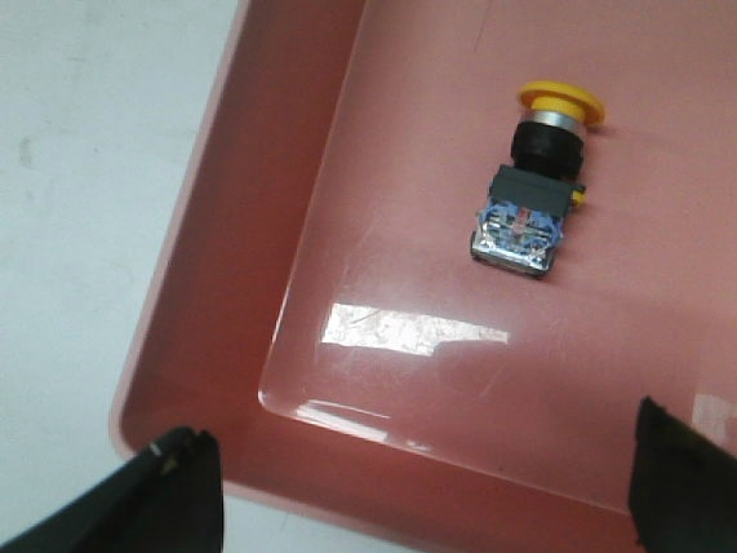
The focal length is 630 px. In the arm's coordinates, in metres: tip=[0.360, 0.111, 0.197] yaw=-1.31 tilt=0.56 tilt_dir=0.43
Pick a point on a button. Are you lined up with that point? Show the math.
Button: pixel (537, 180)
Where the gripper would land: (463, 438)
Offset right in the picture ≈ 0.036 m
Offset up in the picture ≈ 0.107 m
Picture right, in the arm's axes = (cos(yaw), sin(yaw)) = (cos(-1.31), sin(-1.31)) = (0.258, -0.966)
Picture up, in the arm's axes = (-sin(yaw), cos(yaw)) = (0.966, 0.258)
Move = offset right × picture right + offset up × picture up = 0.036 × (0.258, -0.966) + 0.107 × (0.966, 0.258) = (0.113, -0.007) m
New position = tip + move = (0.360, 0.111) + (0.113, -0.007) = (0.473, 0.104) m
Length of the move = √(0.113² + (-0.007)²) = 0.113 m
Lined up (within 0.02 m)? 0.113 ≥ 0.02, so no
